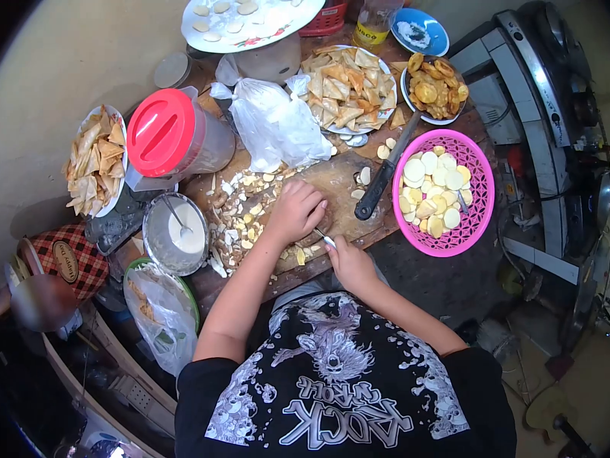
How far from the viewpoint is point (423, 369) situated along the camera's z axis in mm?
202

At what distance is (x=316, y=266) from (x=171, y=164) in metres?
0.377

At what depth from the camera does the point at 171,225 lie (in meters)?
0.507

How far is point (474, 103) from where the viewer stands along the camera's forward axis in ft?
3.502

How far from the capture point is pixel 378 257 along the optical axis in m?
1.330

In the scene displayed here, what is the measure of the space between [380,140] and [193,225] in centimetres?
47.7

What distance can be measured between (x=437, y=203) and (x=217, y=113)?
539 mm

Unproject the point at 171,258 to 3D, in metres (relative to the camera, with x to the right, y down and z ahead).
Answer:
(-0.317, 0.067, 0.488)

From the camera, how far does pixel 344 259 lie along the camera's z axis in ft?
1.417

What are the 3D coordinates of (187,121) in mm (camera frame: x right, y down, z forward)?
(-159, -141, 260)

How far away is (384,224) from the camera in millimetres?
504

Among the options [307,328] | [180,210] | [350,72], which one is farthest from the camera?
[180,210]

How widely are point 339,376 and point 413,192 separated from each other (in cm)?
40.1

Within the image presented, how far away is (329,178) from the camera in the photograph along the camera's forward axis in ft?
1.577

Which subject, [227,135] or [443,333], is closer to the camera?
[443,333]

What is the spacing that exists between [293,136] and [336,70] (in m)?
0.153

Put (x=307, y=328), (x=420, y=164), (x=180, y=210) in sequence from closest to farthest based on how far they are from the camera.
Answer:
1. (x=307, y=328)
2. (x=420, y=164)
3. (x=180, y=210)

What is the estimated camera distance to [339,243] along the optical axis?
0.456 m

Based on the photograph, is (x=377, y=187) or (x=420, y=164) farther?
(x=420, y=164)

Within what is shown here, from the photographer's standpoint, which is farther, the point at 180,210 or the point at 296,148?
the point at 180,210

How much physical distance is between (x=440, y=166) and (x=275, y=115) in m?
0.373

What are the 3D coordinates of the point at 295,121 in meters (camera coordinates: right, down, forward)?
(-0.019, -0.193, 0.392)

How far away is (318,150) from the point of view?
0.436 m
